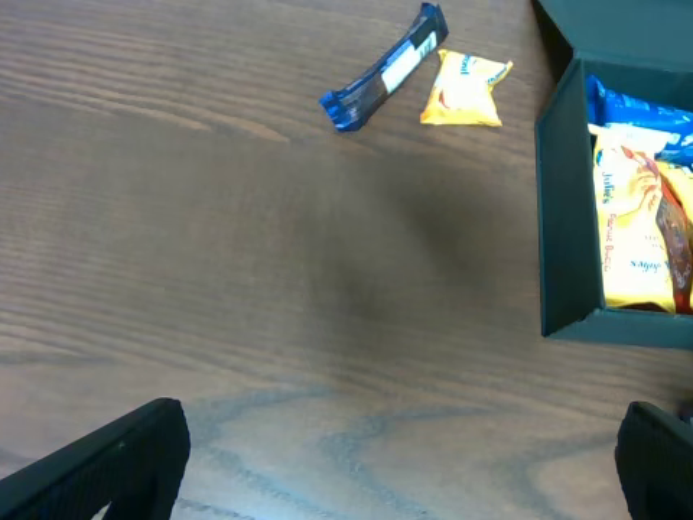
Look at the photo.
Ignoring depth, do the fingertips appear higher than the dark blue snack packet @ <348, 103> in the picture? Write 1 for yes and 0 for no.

0

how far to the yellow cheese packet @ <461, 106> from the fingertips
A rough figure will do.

31 cm

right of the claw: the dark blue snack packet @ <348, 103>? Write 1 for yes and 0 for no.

0

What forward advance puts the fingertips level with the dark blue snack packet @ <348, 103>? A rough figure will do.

30 cm

